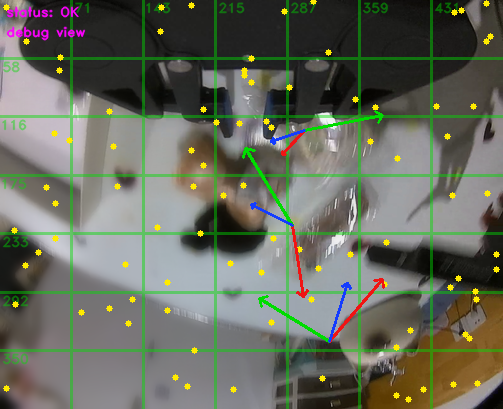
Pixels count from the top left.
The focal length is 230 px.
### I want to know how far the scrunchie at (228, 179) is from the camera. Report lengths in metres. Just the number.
0.196

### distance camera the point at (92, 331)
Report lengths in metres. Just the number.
0.676

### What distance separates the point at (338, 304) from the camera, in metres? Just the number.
0.358

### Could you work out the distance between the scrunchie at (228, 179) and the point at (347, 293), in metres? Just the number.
0.294

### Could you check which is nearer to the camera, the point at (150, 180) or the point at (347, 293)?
point at (150, 180)

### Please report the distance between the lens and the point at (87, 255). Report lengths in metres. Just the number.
0.323

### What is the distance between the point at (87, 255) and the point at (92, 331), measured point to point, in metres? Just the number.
0.692

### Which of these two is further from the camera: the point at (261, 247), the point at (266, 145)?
point at (261, 247)

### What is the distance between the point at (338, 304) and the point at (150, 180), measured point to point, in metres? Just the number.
0.364

